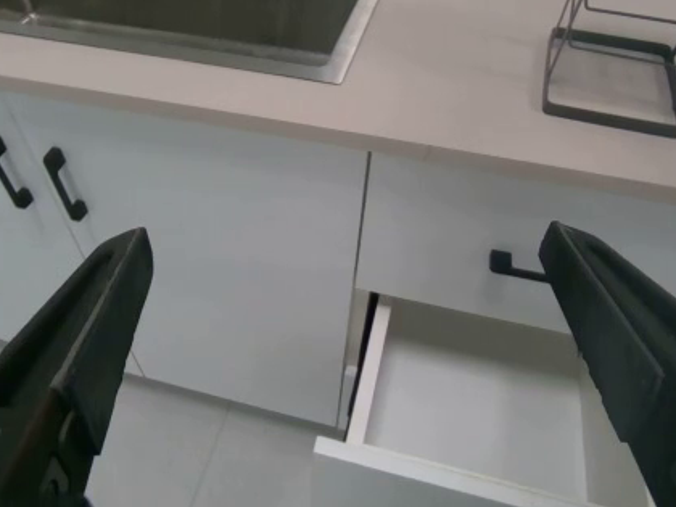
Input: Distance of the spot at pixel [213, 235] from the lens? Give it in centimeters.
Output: 57.1 cm
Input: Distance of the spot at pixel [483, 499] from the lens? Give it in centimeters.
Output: 48.7 cm
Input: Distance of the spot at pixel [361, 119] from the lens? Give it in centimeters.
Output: 42.0 cm
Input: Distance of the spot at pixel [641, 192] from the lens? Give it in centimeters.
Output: 40.1 cm
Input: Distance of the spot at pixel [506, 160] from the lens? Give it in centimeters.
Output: 40.3 cm
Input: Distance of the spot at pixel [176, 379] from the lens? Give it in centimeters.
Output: 88.4 cm
